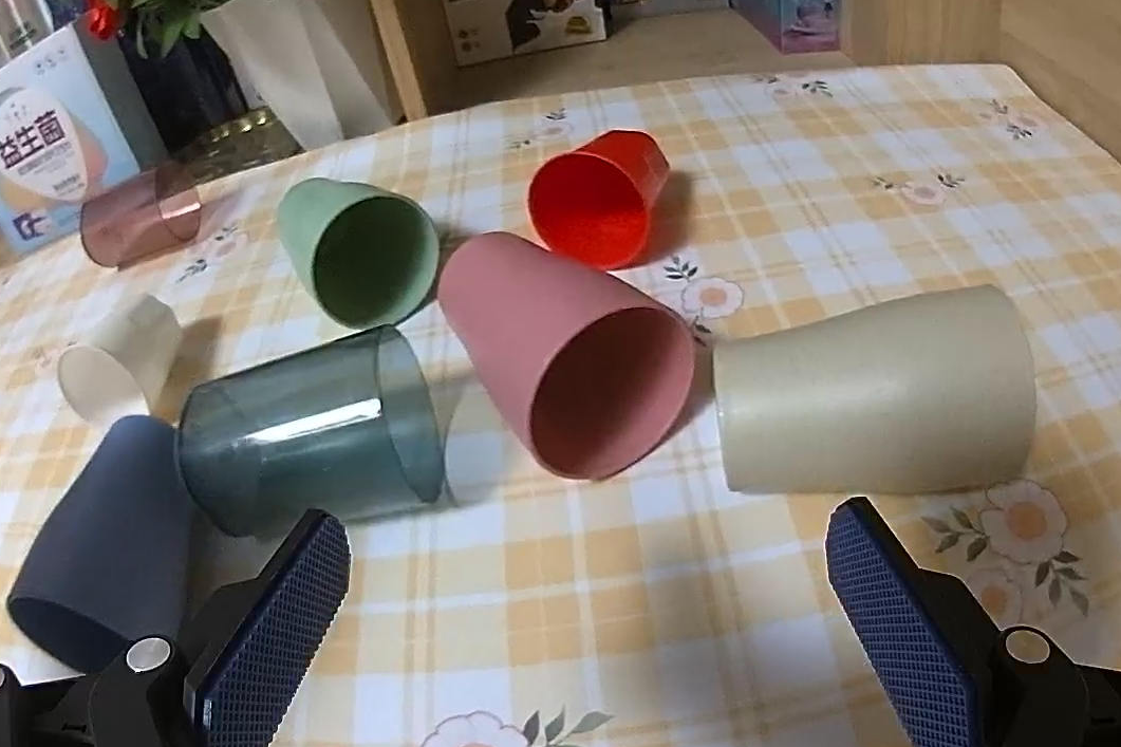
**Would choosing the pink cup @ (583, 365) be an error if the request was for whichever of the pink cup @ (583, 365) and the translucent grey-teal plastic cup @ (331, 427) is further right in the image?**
no

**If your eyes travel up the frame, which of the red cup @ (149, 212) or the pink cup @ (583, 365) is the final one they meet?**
the red cup

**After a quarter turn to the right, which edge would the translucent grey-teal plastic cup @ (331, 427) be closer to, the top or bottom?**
top

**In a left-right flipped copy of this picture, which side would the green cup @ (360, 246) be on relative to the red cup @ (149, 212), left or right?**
left

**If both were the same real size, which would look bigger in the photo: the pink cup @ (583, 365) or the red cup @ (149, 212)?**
the pink cup

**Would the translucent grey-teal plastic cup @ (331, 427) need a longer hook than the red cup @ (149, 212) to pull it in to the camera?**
no

